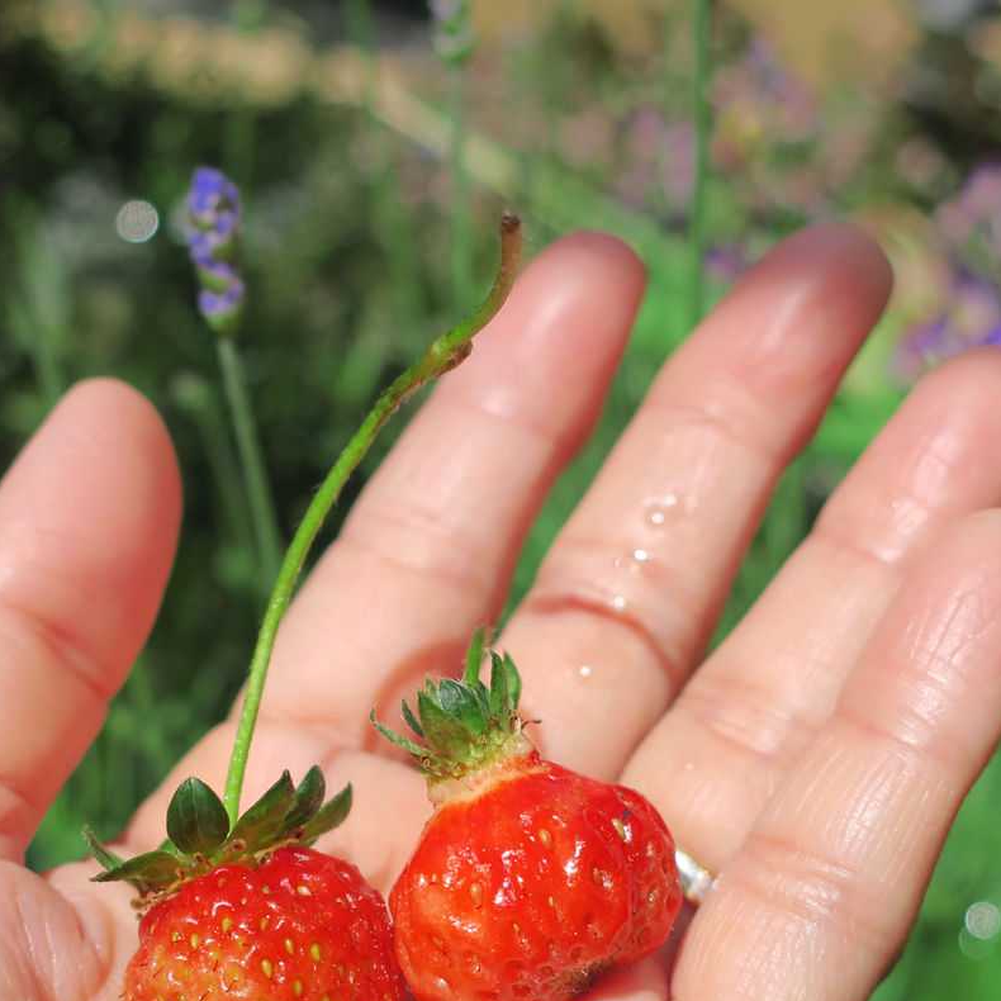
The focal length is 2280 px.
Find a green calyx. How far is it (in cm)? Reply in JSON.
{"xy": [221, 835], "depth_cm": 22.1}
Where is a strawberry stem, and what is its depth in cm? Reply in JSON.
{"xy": [340, 477], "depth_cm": 21.6}
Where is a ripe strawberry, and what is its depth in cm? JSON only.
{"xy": [520, 866], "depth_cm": 21.8}
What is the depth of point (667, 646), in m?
0.27
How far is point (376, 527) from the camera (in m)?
0.27
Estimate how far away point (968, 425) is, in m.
0.26
